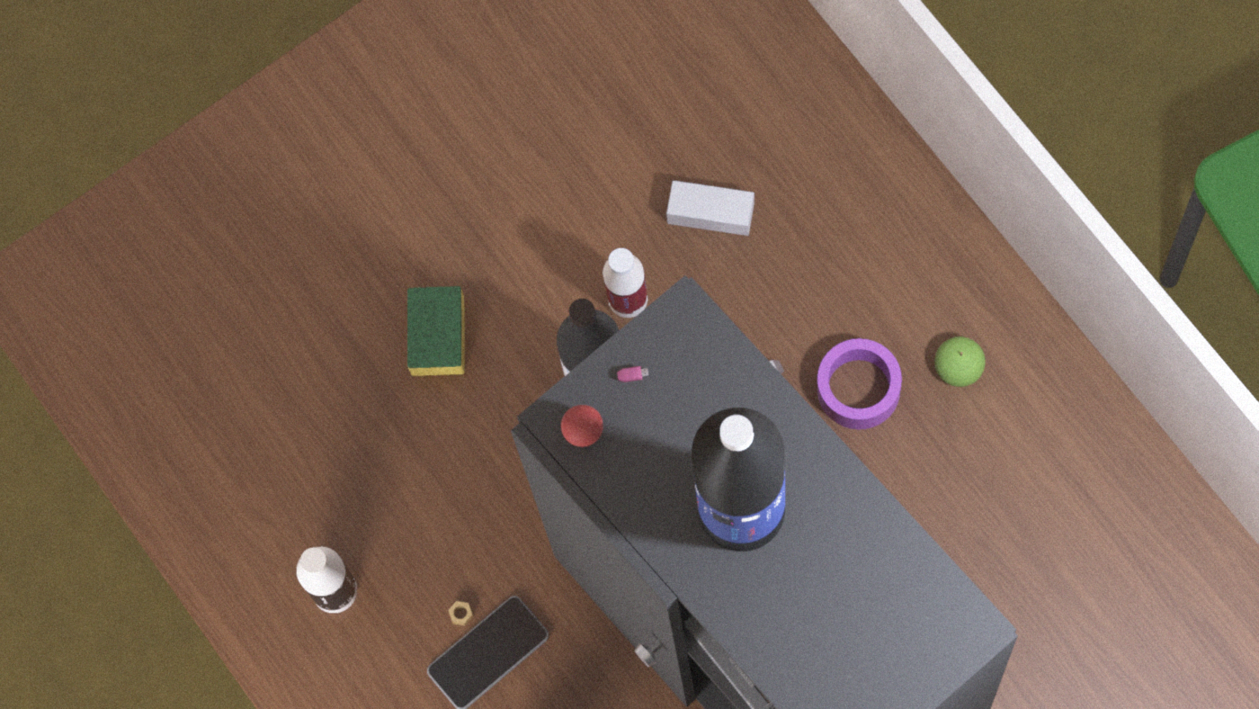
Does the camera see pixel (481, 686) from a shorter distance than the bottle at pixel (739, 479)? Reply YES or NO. NO
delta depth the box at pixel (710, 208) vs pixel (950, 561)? roughly 71 cm
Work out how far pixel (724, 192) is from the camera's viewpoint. roughly 376 cm
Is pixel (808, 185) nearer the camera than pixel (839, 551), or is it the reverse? pixel (839, 551)
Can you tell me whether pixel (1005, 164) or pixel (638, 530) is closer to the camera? pixel (638, 530)
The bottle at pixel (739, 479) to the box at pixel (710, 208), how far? roughly 99 cm
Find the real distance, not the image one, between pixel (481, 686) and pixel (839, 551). roughly 73 cm
